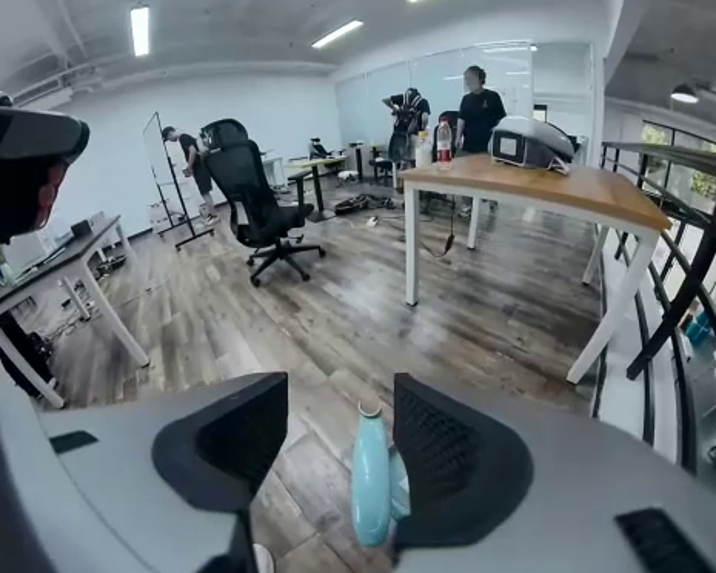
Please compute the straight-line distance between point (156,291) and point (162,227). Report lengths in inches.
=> Approximately 101.5 inches.
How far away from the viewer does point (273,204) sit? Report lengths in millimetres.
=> 1402 millimetres or so.
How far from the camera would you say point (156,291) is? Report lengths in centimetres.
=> Its depth is about 177.2 centimetres.
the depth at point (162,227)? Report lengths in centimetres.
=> I'd estimate 336.8 centimetres.
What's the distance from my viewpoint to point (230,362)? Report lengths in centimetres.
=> Point (230,362) sits about 113.3 centimetres away.
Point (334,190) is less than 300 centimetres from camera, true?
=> no
